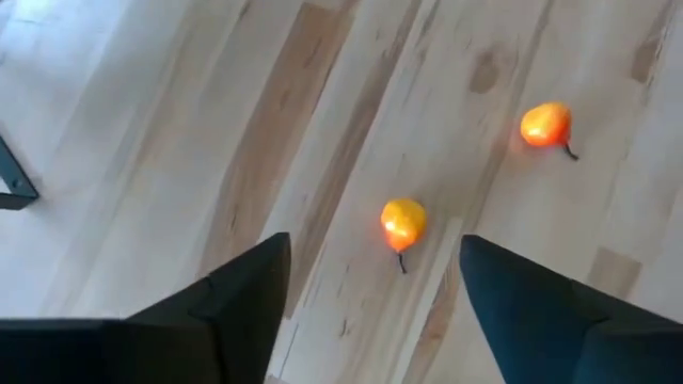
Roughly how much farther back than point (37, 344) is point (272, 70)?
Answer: The depth of point (272, 70) minus the depth of point (37, 344) comes out to 23.2 cm.
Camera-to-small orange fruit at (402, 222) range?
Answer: Along the camera's viewing axis, the small orange fruit at (402, 222) is 22.6 cm out.
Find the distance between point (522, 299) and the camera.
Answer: Point (522, 299) sits 7.5 cm from the camera.
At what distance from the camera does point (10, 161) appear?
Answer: Seen from the camera, point (10, 161) lies at a depth of 26.4 cm.
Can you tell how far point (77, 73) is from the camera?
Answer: The depth at point (77, 73) is 27.1 cm.
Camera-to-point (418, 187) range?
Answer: The depth of point (418, 187) is 25.3 cm.
